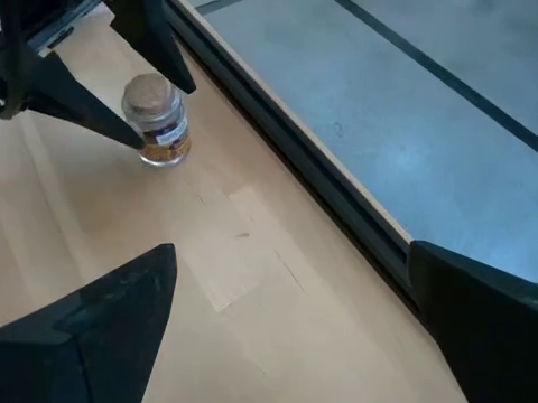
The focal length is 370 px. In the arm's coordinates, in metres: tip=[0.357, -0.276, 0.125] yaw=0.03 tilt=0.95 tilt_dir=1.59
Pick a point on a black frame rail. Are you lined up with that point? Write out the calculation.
Black frame rail: at (311, 184)
Where the gripper would land, going straight down: (266, 349)
Offset right in the image ≈ 0.033 m
Offset up in the image ≈ 0.111 m
Image right, in the arm's axes = (cos(yaw), sin(yaw)) = (cos(0.03), sin(0.03)) = (1.000, 0.030)
Image up, in the arm's axes = (-sin(yaw), cos(yaw)) = (-0.030, 1.000)
Move = offset right · image right + offset up · image up = 0.033 · (1.000, 0.030) + 0.111 · (-0.030, 1.000) = (0.030, 0.112) m
New position = tip + move = (0.357, -0.276) + (0.030, 0.112) = (0.387, -0.164) m
Distance to move = √(0.030² + 0.112²) = 0.116 m
Lined up (within 0.02 m)? 0.116 ≥ 0.02, so no
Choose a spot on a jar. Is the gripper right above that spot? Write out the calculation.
Jar: at (157, 119)
Where the gripper would land, going straight down: (266, 349)
Offset right in the image ≈ -0.072 m
Offset up in the image ≈ 0.130 m
Image right, in the arm's axes = (cos(yaw), sin(yaw)) = (cos(0.03), sin(0.03)) = (1.000, 0.030)
Image up, in the arm's axes = (-sin(yaw), cos(yaw)) = (-0.030, 1.000)
Move = offset right · image right + offset up · image up = -0.072 · (1.000, 0.030) + 0.130 · (-0.030, 1.000) = (-0.076, 0.128) m
New position = tip + move = (0.357, -0.276) + (-0.076, 0.128) = (0.281, -0.148) m
Distance to move = √((-0.076)² + 0.128²) = 0.149 m
Lined up (within 0.02 m)? 0.149 ≥ 0.02, so no
